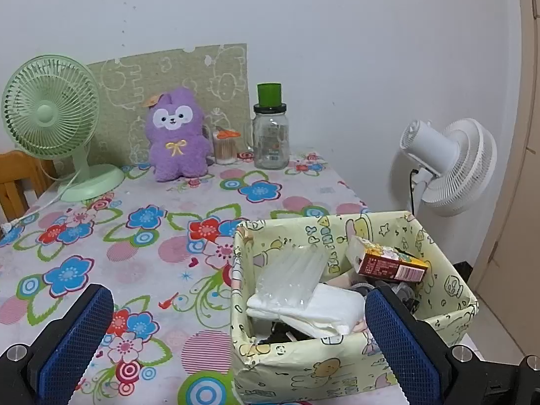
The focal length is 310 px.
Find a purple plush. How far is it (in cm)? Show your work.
Location: (173, 128)
Opposite edges: (148, 138), (202, 130)
Span in pixels = sqrt((202 - 148)^2 + (138 - 130)^2) = 55 px
Real span ≈ 12.4 cm
Depth = focal length * real span / span in pixels = 310 * 12.4 / 55 = 69.9 cm
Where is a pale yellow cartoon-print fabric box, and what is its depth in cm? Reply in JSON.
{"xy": [330, 367], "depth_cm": 17.8}
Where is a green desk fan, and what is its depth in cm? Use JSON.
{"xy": [49, 99], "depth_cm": 47.4}
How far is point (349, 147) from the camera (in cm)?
82.9
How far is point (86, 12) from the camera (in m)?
0.585
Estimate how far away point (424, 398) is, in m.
0.058
